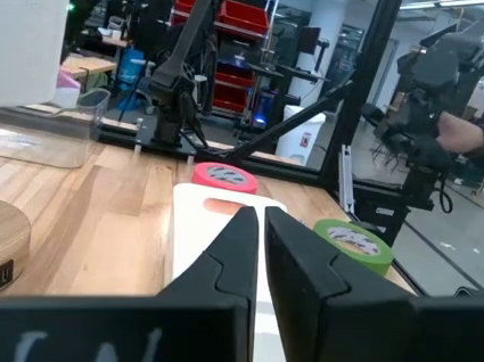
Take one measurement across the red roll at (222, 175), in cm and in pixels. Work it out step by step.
True size ≈ 11.2 cm
Endpoints: (195, 171), (256, 182)
Size in pixels = sqrt((256 - 195)^2 + (182 - 171)^2) = 62 px
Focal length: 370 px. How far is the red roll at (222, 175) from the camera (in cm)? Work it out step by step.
Depth = focal length * true size / size in pixels = 370 * 11.2 / 62 = 66.8 cm
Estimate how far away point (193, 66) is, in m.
0.730
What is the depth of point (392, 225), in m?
0.861
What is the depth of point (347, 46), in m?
4.930
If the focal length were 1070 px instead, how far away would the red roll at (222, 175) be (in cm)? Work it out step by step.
Depth = focal length * true size / size in pixels = 1070 * 11.2 / 62 = 193.3 cm
